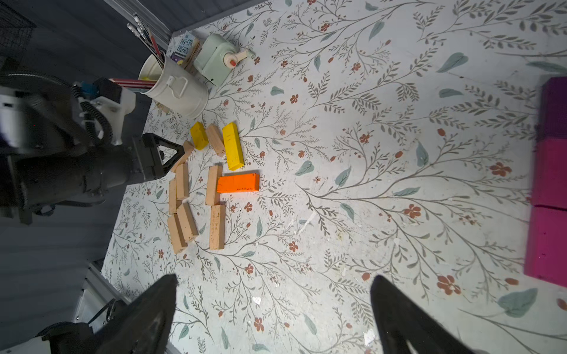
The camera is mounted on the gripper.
Q: How much left-right adjustment before the fingers are lined up with the slanted yellow block @ (235, 159) (mm)?
A: 78 millimetres to the left
Q: how far do the fingers have to go forward to get to the slanted yellow block @ (235, 159)
Answer in mm.
A: approximately 289 millimetres
